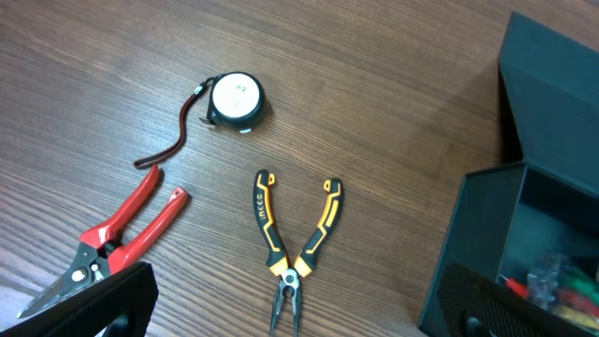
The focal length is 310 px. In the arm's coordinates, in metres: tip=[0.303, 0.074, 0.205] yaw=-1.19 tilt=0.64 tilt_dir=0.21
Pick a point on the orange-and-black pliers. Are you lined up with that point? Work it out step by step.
Orange-and-black pliers: at (277, 262)
Spot straight below the gripper: (272, 241)
Offset right in the image ≈ 0.005 m
Offset up in the image ≈ -0.019 m
Image right, in the arm's axes = (cos(yaw), sin(yaw)) = (cos(-1.19), sin(-1.19)) = (0.372, -0.928)
Image up, in the arm's axes = (-sin(yaw), cos(yaw)) = (0.928, 0.372)
Move = offset right × image right + offset up × image up = 0.005 × (0.372, -0.928) + (-0.019) × (0.928, 0.372) = (-0.016, -0.012) m
New position = tip + move = (0.303, 0.074) + (-0.016, -0.012) = (0.287, 0.062) m
Distance to move = √((-0.016)² + (-0.012)²) = 0.02000 m
Lined up (within 0.02 m)? 0.02000 ≥ 0.02, so no
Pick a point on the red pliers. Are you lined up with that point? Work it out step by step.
Red pliers: at (103, 257)
Spot straight below the gripper: (272, 241)
Offset right in the image ≈ -0.154 m
Offset up in the image ≈ -0.016 m
Image right, in the arm's axes = (cos(yaw), sin(yaw)) = (cos(-1.19), sin(-1.19)) = (0.372, -0.928)
Image up, in the arm's axes = (-sin(yaw), cos(yaw)) = (0.928, 0.372)
Move = offset right × image right + offset up × image up = -0.154 × (0.372, -0.928) + (-0.016) × (0.928, 0.372) = (-0.072, 0.137) m
New position = tip + move = (0.303, 0.074) + (-0.072, 0.137) = (0.231, 0.211) m
Distance to move = √((-0.072)² + 0.137²) = 0.155 m
Lined up (within 0.02 m)? 0.155 ≥ 0.02, so no
